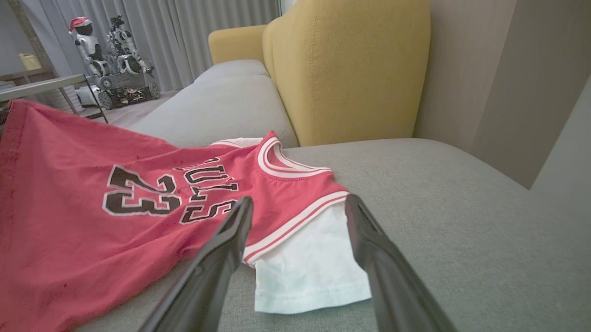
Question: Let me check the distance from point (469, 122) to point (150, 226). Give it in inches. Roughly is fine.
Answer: Close to 24 inches.

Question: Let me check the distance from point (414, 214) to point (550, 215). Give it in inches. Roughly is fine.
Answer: Close to 7 inches.

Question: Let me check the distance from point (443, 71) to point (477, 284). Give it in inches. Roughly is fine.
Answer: Close to 20 inches.

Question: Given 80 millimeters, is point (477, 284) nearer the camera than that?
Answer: no

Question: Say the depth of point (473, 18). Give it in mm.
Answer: Point (473, 18) sits about 423 millimeters away.

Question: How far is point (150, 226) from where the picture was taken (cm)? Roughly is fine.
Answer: Approximately 25 centimeters.

